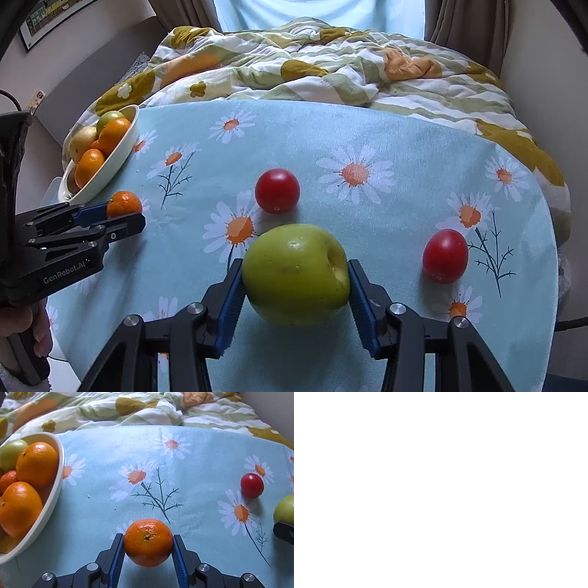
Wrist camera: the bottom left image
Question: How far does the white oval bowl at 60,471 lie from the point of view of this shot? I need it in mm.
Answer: 138 mm

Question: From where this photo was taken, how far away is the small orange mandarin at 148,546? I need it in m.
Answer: 0.097 m

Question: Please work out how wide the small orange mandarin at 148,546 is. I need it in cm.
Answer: 3.4 cm

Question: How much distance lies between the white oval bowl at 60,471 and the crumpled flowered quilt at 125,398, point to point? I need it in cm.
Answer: 55.1 cm

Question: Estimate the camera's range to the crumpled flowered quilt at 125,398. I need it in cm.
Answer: 53.4 cm

